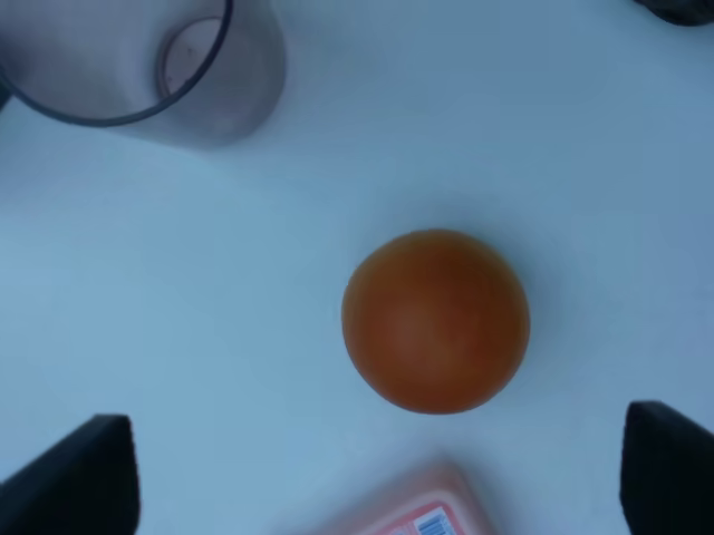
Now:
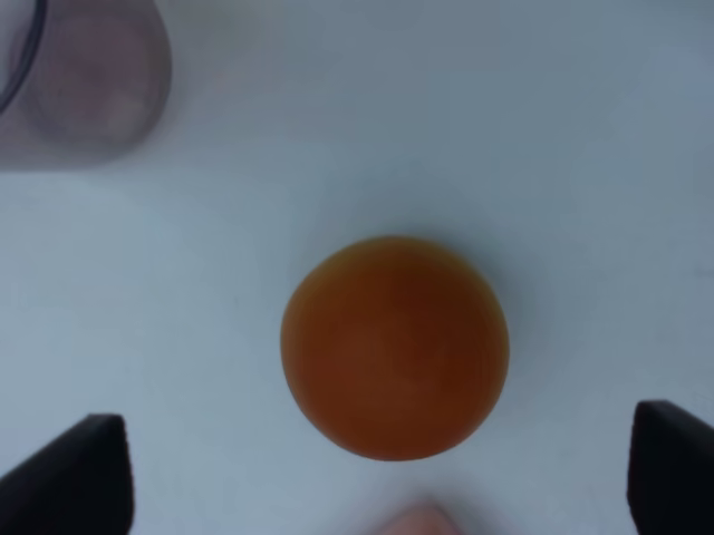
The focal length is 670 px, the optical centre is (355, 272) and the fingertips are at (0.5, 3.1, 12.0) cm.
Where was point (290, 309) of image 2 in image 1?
[353, 281]
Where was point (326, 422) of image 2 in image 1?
[374, 375]
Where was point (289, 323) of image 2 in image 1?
[351, 293]
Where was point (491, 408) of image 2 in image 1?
[509, 379]
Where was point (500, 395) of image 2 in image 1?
[514, 369]
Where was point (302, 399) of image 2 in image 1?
[356, 355]
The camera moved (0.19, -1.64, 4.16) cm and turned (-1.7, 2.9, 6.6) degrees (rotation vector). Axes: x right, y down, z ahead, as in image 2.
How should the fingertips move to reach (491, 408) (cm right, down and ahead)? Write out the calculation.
Same point in image 1: (509, 379)
Lens distortion: small
With the camera's turn undone = (509, 379) rotated by (1.7, -2.9, -6.6) degrees = (483, 342)
Shift in y = 342 − 408 = -66 px
Pixels from centre = 342 − 272 = 70 px
Depth = (focal length × move down − pixels from centre × move ahead) / shift = (670 × (-1.64) − 70 × 4.16) / (-66) = (-1098.8 − 291.2) / (-66) = -1390 / (-66) = 21.1 cm
Right of the camera = (x − centre x) × depth / focal length = (491 − 355) × 21.1 / 670 = 4.3 cm
Down from the camera = (y − centre y) × depth / focal length = (408 − 272) × 21.1 / 670 = 4.3 cm
From the fingertips = (right, down, depth) − fingertips = (4.3, 4.3, 21.1) − (0.5, 3.1, 12.0) = (3.8, 1.2, 9.1) cm
Between the fingers? no
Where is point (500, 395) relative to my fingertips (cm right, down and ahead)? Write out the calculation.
Same point in image 1: (514, 369)
Lens distortion: small
With the camera's turn undone = (514, 369) rotated by (1.7, -2.9, -6.6) degrees = (487, 331)
Shift in y = 331 − 395 = -64 px
Pixels from centre = 331 − 272 = 59 px
Depth = (focal length × move down − pixels from centre × move ahead) / shift = (670 × (-1.64) − 59 × 4.16) / (-64) = (-1098.8 − 245.44) / (-64) = -1344.24 / (-64) = 21.0 cm
Right of the camera = (x − centre x) × depth / focal length = (500 − 355) × 21.0 / 670 = 4.5 cm
Down from the camera = (y − centre y) × depth / focal length = (395 − 272) × 21.0 / 670 = 3.9 cm
From the fingertips = (right, down, depth) − fingertips = (4.5, 3.9, 21.0) − (0.5, 3.1, 12.0) = (4.0, 0.8, 9.0) cm
Between the fingers? no
